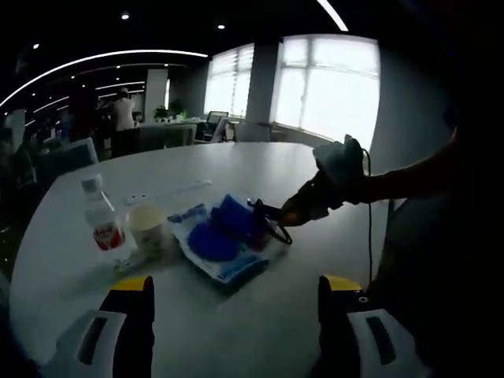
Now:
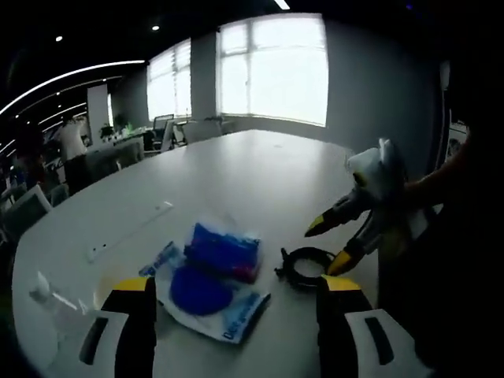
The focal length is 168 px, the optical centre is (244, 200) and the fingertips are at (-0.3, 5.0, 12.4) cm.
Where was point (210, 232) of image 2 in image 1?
[237, 202]
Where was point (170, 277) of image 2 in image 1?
[191, 228]
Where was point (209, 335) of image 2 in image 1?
[206, 272]
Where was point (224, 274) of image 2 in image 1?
[239, 237]
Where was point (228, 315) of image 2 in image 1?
[228, 264]
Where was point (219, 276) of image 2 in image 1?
[233, 237]
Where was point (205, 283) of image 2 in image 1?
[220, 239]
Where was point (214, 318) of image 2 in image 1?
[216, 264]
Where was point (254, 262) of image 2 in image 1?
[263, 235]
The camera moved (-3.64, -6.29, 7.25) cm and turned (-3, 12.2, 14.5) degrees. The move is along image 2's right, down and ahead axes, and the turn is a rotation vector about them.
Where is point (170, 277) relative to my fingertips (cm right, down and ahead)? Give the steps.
Match in image 1: (191, 228)
Lens distortion: too large to triangulate
Depth ≈ 26.7 cm
Right of the camera ≈ -13.8 cm
Down from the camera ≈ 14.5 cm
From the fingertips = (right, down, depth) − fingertips = (-13.8, 14.5, 26.7) − (-0.3, 5.0, 12.4) = (-13.5, 9.5, 14.3) cm
Would closing now pinch that exact spot? no
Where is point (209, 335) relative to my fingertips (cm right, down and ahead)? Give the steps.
Match in image 1: (206, 272)
Lens distortion: too large to triangulate
Depth ≈ 18.4 cm
Right of the camera ≈ -5.2 cm
Down from the camera ≈ 20.2 cm
From the fingertips = (right, down, depth) − fingertips = (-5.2, 20.2, 18.4) − (-0.3, 5.0, 12.4) = (-4.9, 15.2, 6.0) cm
Would closing now pinch that exact spot? no
